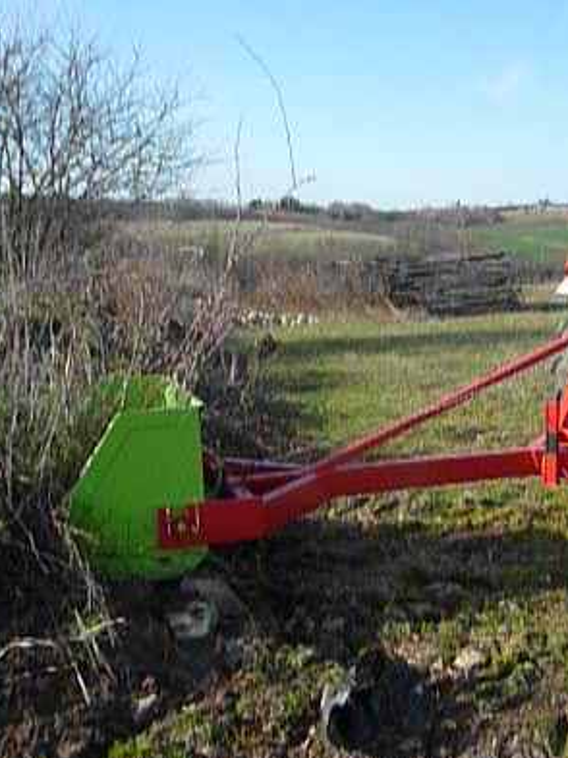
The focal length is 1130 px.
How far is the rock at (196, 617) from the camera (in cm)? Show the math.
Edge pixels: (167, 619), (218, 619)
Actual size: about 16.7 cm
Size in the image = 218 - 167 = 51 px
Distance = focal length * actual size / size in the image = 1130 * 16.7 / 51 = 370.0 cm
